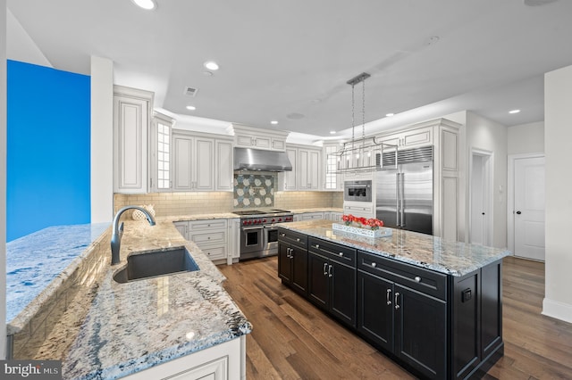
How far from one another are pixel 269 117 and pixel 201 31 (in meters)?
2.42

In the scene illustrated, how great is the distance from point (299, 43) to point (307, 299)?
288cm

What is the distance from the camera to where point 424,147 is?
404 centimetres

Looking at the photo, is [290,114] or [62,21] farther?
[290,114]

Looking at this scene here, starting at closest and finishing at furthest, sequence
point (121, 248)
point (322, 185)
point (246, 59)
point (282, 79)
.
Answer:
1. point (121, 248)
2. point (246, 59)
3. point (282, 79)
4. point (322, 185)

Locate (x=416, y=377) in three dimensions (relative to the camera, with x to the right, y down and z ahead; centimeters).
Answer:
(100, 144, 182)

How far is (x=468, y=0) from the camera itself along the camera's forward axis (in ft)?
5.49

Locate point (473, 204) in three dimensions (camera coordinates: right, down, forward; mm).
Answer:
(3926, 309, 4984)

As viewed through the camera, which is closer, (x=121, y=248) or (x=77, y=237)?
(x=77, y=237)

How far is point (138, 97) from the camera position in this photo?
2846 millimetres

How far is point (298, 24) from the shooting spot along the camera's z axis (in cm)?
195

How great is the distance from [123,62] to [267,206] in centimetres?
390

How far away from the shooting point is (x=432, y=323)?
1693 millimetres

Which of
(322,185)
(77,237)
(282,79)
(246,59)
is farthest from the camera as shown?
(322,185)

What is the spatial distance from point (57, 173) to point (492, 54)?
15.4ft

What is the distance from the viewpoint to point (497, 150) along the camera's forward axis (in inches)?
193

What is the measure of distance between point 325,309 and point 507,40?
313cm

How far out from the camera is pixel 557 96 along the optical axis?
8.83 feet

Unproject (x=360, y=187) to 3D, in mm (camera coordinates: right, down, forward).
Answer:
(1621, -49, 5164)

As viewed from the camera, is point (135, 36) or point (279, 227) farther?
point (279, 227)

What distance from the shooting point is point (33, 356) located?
0.71 m

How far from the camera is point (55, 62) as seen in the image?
8.27 feet

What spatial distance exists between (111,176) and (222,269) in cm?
245
